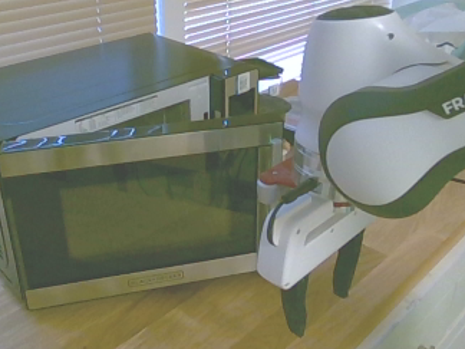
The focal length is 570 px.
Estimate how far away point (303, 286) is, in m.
0.584
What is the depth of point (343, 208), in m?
0.564
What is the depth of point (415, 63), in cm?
47.8
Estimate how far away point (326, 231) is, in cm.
56.8
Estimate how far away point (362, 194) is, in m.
0.415
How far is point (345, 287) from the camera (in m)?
0.671
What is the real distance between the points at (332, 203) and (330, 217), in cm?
2.0
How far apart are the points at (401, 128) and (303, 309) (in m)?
0.287
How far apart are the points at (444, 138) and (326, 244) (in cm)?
23.3
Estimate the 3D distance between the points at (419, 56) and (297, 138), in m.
0.140
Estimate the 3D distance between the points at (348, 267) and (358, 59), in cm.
27.9
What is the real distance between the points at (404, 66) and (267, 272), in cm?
22.6
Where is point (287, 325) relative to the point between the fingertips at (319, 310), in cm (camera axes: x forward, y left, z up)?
-2.8, 4.0, -0.7
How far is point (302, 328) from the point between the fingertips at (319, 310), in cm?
5.1
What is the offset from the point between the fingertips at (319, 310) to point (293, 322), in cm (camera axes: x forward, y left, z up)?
-3.9, 3.5, 0.0
